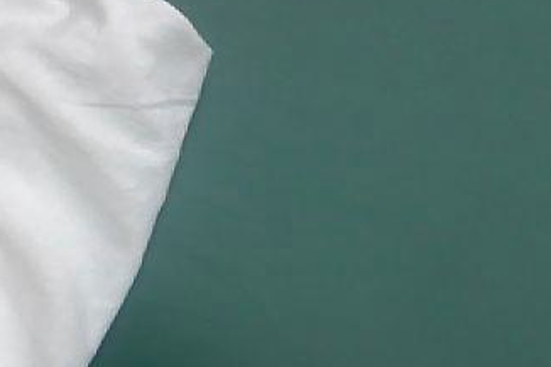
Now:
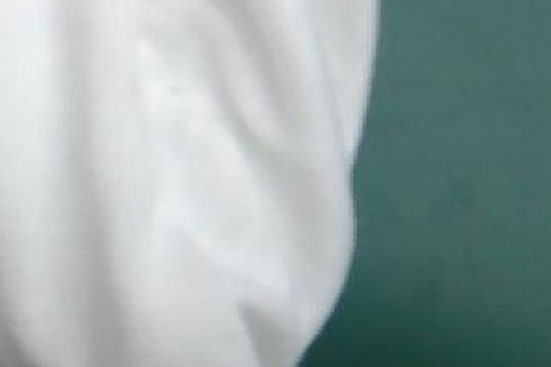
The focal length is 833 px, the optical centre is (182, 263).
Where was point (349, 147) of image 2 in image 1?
out of view
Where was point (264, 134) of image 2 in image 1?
out of view
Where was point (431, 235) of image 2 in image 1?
out of view
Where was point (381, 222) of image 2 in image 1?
out of view
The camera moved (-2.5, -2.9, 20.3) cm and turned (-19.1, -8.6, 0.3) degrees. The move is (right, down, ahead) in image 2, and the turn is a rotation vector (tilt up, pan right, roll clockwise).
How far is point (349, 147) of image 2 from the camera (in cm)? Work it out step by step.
Match in image 1: out of view, so can't triangulate
Estimated depth: about 9.9 cm
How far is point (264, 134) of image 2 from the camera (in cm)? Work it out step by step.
Match in image 1: out of view, so can't triangulate
Estimated depth: about 9.9 cm
